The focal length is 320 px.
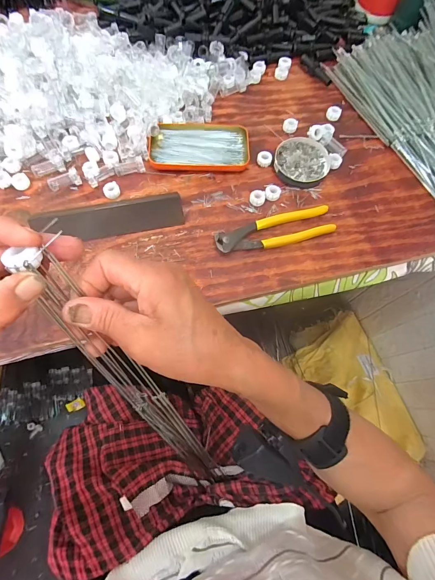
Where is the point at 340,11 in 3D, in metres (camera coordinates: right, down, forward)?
(0.232, -0.525, 0.598)

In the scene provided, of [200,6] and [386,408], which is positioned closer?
[200,6]

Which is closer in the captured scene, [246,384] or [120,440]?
[246,384]

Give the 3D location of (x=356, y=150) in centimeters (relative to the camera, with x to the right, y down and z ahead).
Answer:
(21.7, -21.7, 49.4)

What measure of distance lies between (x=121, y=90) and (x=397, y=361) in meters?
1.015

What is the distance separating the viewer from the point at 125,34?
1.711 ft

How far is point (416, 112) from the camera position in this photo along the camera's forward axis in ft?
1.666

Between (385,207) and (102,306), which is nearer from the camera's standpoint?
(102,306)

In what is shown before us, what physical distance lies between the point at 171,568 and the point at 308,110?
2.169 feet

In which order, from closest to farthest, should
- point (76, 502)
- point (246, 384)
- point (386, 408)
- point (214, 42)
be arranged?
1. point (246, 384)
2. point (76, 502)
3. point (214, 42)
4. point (386, 408)

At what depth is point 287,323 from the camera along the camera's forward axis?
1158 millimetres

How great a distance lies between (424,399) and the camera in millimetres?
914

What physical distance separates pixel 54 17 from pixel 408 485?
2.595ft

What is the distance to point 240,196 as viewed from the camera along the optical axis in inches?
18.04

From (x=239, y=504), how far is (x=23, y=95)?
2.136 ft

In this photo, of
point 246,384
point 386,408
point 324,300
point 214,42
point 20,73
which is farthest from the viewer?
point 324,300

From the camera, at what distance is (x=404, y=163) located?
497 millimetres

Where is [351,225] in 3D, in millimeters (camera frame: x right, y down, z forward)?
(192, -92, 454)

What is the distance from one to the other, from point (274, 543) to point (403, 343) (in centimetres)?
79.7

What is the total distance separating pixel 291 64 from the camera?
548 mm

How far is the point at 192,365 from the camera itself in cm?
20.7

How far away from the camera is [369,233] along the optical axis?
1.467 ft

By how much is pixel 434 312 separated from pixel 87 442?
83.8 centimetres
